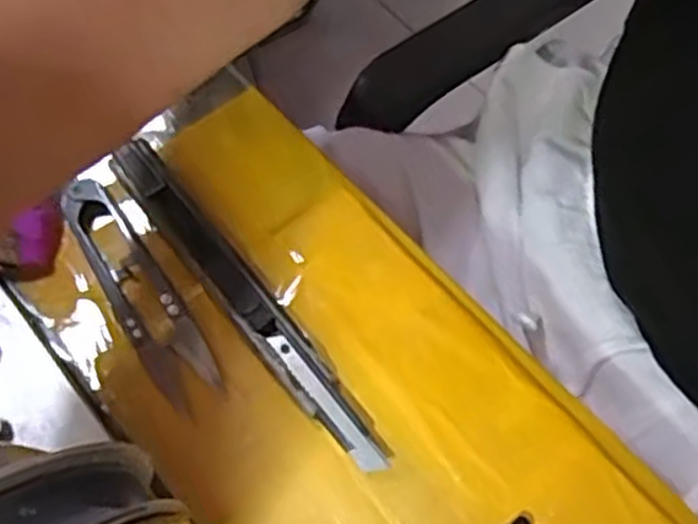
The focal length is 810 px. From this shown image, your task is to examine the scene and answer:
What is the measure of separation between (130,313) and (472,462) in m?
0.136

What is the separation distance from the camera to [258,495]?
284 mm

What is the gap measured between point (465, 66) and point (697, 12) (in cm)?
13.2

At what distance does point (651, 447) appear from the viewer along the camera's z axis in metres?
0.346

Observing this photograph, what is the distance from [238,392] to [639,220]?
25.6 cm

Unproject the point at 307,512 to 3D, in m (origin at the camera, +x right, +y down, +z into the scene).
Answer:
(-0.014, 0.085, 0.281)

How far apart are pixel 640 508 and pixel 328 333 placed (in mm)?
125

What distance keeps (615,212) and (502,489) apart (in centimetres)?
21.5

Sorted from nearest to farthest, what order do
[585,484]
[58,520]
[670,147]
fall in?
[58,520] → [585,484] → [670,147]

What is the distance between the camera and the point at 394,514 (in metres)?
0.280

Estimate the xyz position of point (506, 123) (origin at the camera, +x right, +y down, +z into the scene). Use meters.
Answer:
(0.090, -0.079, 0.462)

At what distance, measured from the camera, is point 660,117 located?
17.17 inches

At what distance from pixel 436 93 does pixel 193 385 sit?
0.263 meters

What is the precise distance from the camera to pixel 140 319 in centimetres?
30.7

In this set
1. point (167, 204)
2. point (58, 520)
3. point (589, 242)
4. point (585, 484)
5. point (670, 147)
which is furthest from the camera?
point (670, 147)

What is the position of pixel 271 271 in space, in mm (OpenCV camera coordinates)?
(-29, 4, 308)

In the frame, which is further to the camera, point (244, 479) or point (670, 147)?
point (670, 147)

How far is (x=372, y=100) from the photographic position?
1.567 feet

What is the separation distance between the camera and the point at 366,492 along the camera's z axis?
0.283 m

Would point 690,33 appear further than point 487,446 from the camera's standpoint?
Yes

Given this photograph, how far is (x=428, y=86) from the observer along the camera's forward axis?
48.6 cm

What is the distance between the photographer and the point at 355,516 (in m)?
0.280

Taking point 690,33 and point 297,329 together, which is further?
point 690,33
